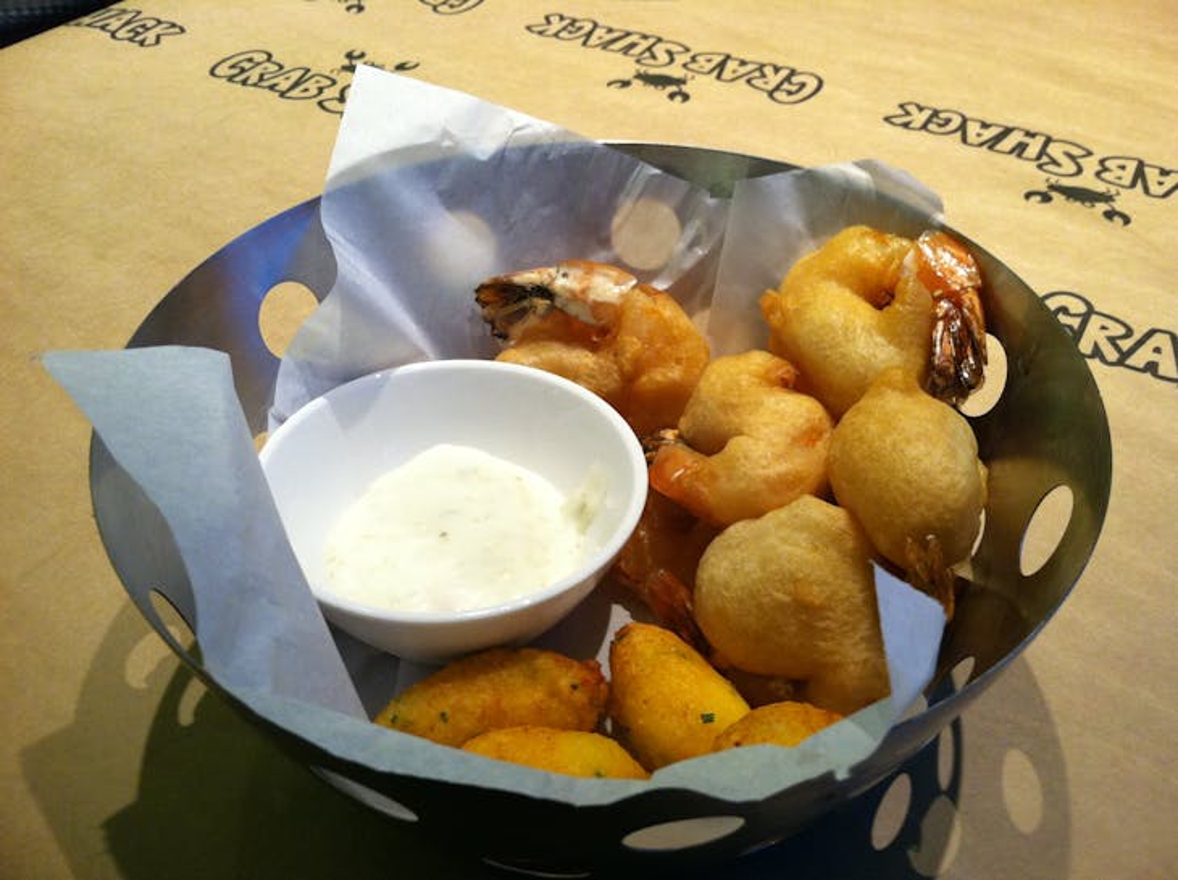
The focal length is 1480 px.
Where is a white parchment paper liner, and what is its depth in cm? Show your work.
Position in the image: (433, 314)
Endpoints: (187, 565), (878, 165)
Apparent size = sqrt((878 - 187)^2 + (565 - 165)^2) = 798 px
Actual size ≈ 18.4 cm
Depth = focal length * actual size / apparent size = 1480 * 18.4 / 798 = 34.1 cm
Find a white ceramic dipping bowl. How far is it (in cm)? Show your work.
Position in the image: (462, 419)
Endpoints: (271, 490), (646, 473)
Apparent size = sqrt((646 - 271)^2 + (490 - 473)^2) = 375 px
Actual size ≈ 8.6 cm
Depth = focal length * actual size / apparent size = 1480 * 8.6 / 375 = 33.9 cm
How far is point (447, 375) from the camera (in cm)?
34.8
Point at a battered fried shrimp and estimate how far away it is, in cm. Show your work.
Position in the image: (910, 478)
Endpoints: (878, 378), (949, 611)
Apparent size = sqrt((949 - 878)^2 + (611 - 378)^2) = 244 px
Actual size ≈ 4.7 cm
Depth = focal length * actual size / apparent size = 1480 * 4.7 / 244 = 28.5 cm
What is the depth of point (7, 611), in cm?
32.2
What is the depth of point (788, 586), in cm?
28.2
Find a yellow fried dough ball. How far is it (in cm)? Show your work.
Position in the image: (501, 696)
Endpoints: (376, 716), (605, 682)
Apparent size = sqrt((605 - 376)^2 + (716 - 682)^2) = 232 px
Actual size ≈ 4.4 cm
Depth = focal length * actual size / apparent size = 1480 * 4.4 / 232 = 28.1 cm
